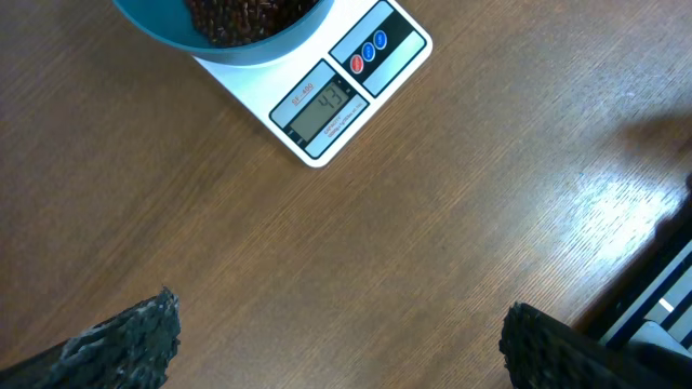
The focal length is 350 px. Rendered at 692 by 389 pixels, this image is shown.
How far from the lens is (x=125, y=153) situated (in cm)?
31.7

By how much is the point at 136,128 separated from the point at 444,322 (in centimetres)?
32.5

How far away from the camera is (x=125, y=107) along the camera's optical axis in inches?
12.60

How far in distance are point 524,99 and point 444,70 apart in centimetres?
7.6

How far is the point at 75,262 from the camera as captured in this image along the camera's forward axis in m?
0.312

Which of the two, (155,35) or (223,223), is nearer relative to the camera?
(155,35)

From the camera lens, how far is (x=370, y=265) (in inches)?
12.01

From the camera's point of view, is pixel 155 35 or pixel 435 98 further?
pixel 435 98

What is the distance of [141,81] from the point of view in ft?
1.055

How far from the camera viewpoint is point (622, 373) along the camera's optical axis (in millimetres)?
61

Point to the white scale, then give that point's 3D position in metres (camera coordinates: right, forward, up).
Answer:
(357,75), at (0.009, 0.298, 0.102)

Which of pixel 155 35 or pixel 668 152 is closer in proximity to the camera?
pixel 155 35

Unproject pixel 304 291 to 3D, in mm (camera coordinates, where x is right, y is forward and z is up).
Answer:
(-37, 305, -83)

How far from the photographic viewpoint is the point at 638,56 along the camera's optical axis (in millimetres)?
311

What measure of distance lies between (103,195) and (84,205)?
19 millimetres

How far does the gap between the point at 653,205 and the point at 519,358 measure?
308 millimetres

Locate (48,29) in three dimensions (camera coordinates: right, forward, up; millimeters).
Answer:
(-281, 327, 156)

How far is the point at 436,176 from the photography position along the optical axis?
0.309 meters
